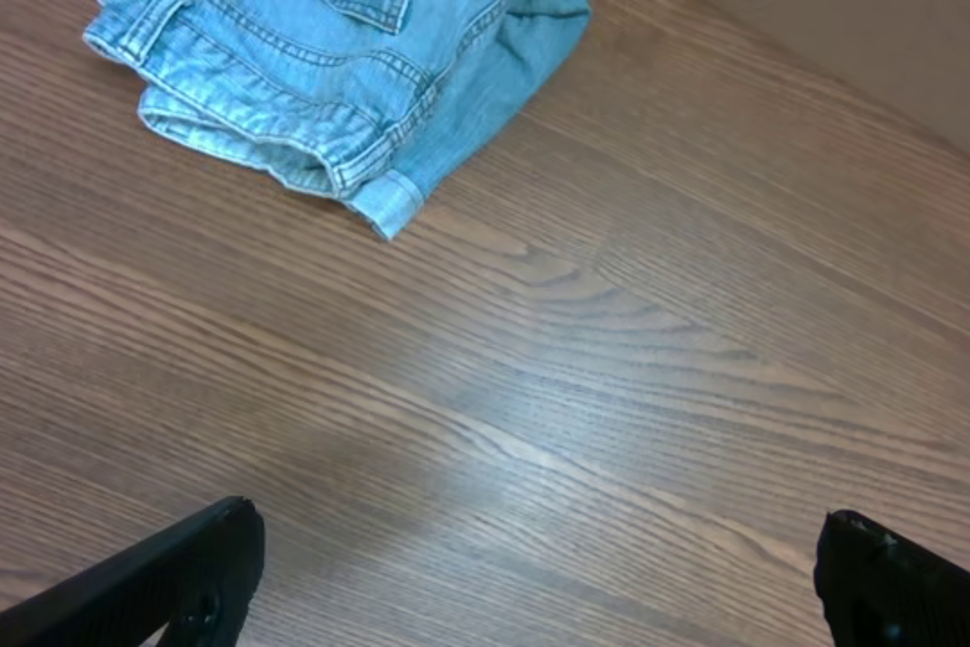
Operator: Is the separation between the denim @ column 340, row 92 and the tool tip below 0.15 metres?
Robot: no
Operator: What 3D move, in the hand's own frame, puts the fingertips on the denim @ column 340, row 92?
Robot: 0.114 metres left / 0.046 metres up / 0.277 metres forward
